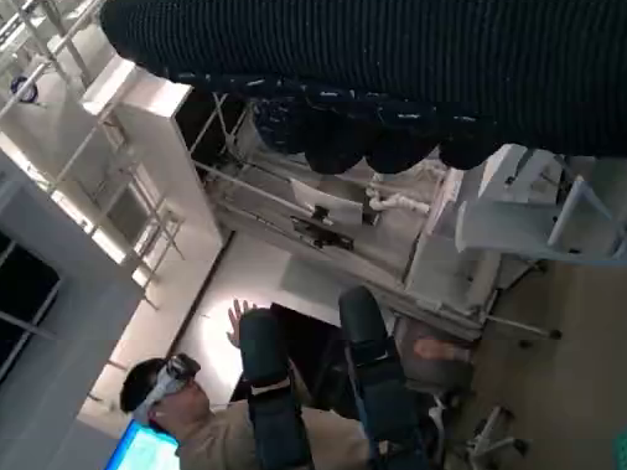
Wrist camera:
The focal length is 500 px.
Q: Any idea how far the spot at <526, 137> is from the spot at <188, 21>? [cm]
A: 6.1
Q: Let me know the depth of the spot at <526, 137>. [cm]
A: 7.7
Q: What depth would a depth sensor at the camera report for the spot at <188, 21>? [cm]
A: 8.8
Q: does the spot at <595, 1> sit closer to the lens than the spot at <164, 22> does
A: yes
